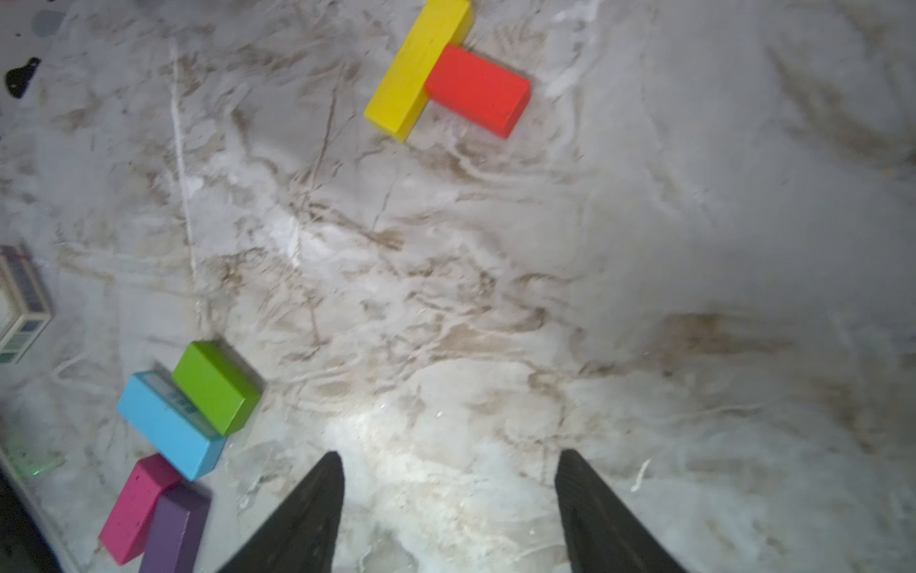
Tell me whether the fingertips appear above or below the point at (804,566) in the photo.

In the photo, the fingertips are above the point at (804,566).

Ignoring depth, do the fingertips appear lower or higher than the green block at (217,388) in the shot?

In the shot, the fingertips appear lower than the green block at (217,388).

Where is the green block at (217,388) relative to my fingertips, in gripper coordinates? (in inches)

The hand-frame displacement from the fingertips to the green block at (217,388) is 6.2 inches to the left, 2.6 inches down and 3.9 inches forward.

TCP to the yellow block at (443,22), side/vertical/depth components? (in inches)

0.3 inches to the left, 5.3 inches up and 7.4 inches forward, gripper frame.

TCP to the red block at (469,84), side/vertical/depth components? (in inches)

0.4 inches to the right, 4.0 inches up and 6.4 inches forward, gripper frame.

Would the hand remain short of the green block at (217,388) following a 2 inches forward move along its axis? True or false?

True.

